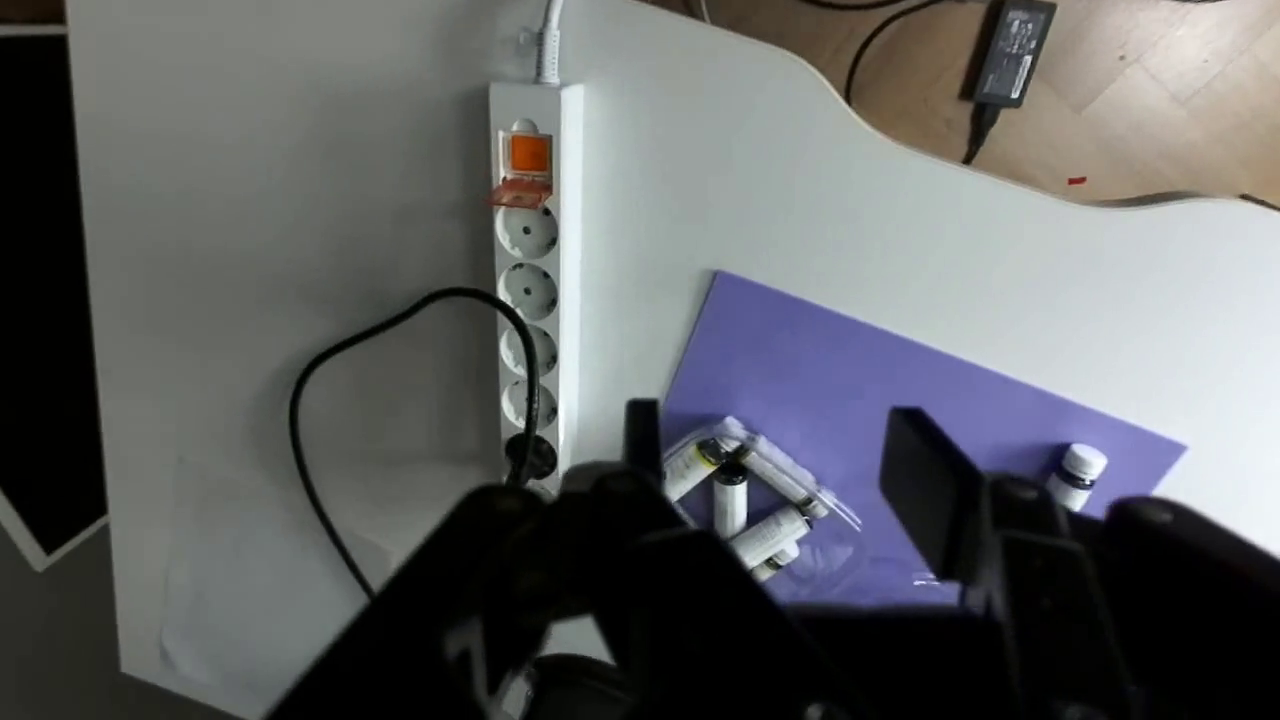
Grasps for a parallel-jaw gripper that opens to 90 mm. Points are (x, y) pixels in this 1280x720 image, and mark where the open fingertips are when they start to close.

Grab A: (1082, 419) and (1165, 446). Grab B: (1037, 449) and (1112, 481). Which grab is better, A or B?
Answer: B

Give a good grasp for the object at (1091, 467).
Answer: [[1039, 457], [1105, 475]]

